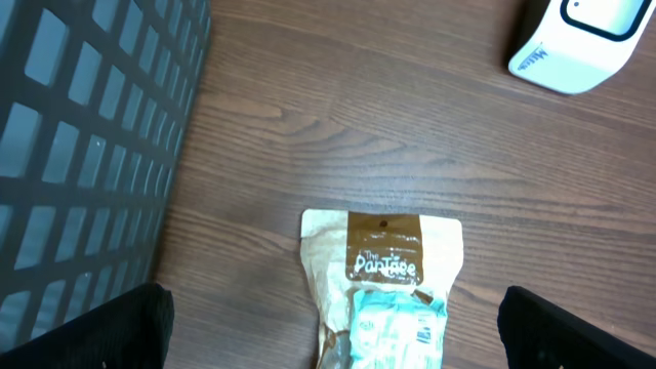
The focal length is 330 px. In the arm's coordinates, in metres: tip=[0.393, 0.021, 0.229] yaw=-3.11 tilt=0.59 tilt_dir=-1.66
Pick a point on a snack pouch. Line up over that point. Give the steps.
Snack pouch: pixel (381, 260)
Going straight down, the gripper lands at: (309, 251)
Error right in the picture: about 0.064 m
Error up in the picture: about -0.007 m
Picture right, in the arm's axes = (cos(yaw), sin(yaw)) = (cos(-3.11), sin(-3.11)) = (-1.000, -0.032)
Picture up, in the arm's axes = (-sin(yaw), cos(yaw)) = (0.032, -1.000)
Move = error right * picture right + error up * picture up = 0.064 * (-1.000, -0.032) + (-0.007) * (0.032, -1.000) = (-0.064, 0.005) m
Goal = tip + move = (0.393, 0.021) + (-0.064, 0.005) = (0.329, 0.026) m
Distance to move = sqrt((-0.064)^2 + 0.005^2) = 0.064 m
Lined up before the move (within 0.02 m)? 0.064 >= 0.02, so no
